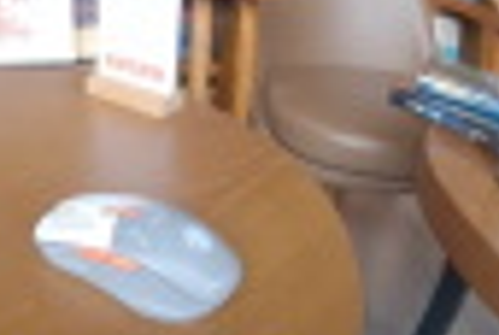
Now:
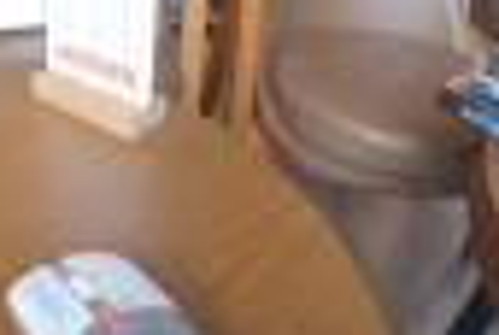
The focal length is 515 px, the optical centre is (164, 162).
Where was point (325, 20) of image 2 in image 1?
[312, 58]
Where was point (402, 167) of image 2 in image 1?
[371, 165]
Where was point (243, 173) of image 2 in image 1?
[239, 137]
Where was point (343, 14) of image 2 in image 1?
[327, 53]
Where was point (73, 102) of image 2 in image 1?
[117, 95]
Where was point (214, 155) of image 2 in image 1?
[219, 127]
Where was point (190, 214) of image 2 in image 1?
[204, 156]
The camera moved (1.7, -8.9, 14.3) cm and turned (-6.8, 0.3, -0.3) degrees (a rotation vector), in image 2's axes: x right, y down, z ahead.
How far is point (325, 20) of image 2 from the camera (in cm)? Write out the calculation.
Same point in image 1: (312, 58)
Lens distortion: too large to triangulate
Depth ≈ 92.7 cm
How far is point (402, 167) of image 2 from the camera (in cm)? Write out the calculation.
Same point in image 1: (371, 165)
Lens distortion: too large to triangulate
Depth ≈ 60.2 cm
